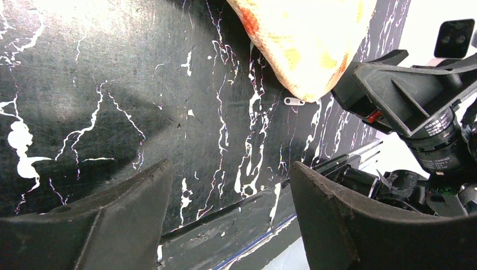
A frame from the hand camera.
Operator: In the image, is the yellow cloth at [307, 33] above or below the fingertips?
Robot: The yellow cloth at [307, 33] appears above the fingertips in the image.
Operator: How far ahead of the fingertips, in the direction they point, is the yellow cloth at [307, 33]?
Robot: Around 91 millimeters forward.
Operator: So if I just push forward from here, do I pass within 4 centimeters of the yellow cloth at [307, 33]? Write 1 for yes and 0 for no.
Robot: 0
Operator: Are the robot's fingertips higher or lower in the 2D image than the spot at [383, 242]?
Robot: In the 2D image, the robot's fingertips appear higher than the spot at [383, 242].
